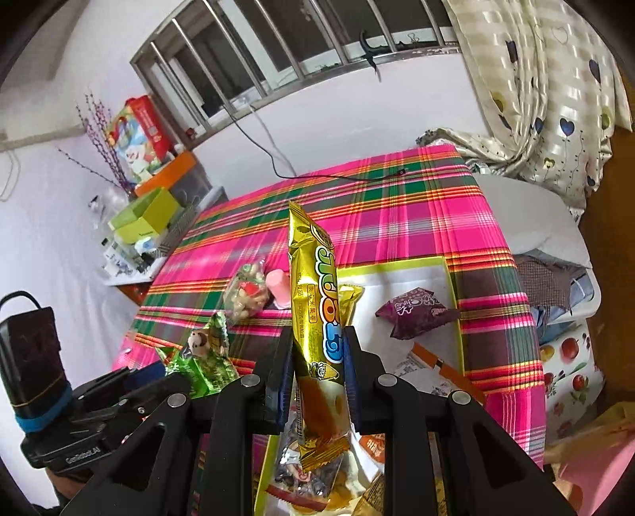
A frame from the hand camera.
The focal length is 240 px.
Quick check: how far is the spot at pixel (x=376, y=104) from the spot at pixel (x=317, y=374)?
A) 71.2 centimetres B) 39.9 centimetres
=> A
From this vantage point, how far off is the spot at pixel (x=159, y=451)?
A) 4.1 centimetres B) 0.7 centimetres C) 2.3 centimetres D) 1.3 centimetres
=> A
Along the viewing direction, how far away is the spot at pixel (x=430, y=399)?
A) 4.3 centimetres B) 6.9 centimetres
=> B
